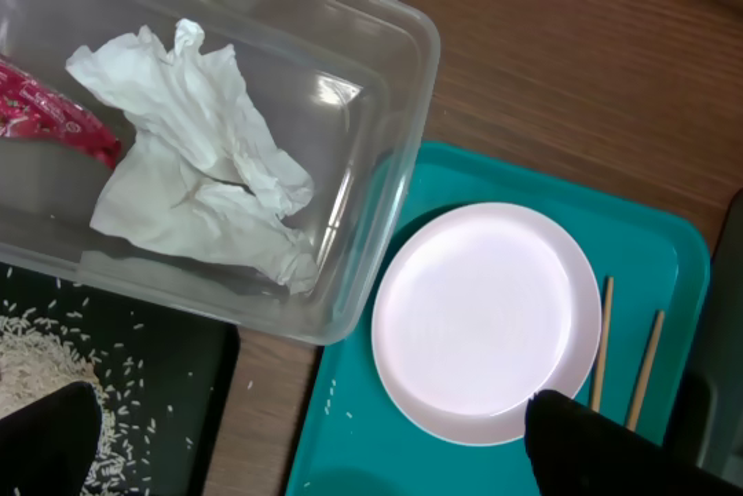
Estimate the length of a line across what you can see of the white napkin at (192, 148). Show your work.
Real size ≈ 15.2 cm
Opposite edges: (174, 31), (211, 262)
Size in the image = √((211 − 174)² + (262 − 31)²) = 234 px
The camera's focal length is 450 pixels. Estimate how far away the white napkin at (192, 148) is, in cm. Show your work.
Depth = focal length × real size ÷ size in the image = 450 × 15.2 ÷ 234 = 29.2 cm
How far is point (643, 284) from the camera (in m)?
0.379
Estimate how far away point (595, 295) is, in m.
0.359
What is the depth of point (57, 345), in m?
0.314
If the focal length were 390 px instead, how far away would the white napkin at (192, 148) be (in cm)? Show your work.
Depth = focal length × real size ÷ size in the image = 390 × 15.2 ÷ 234 = 25.3 cm
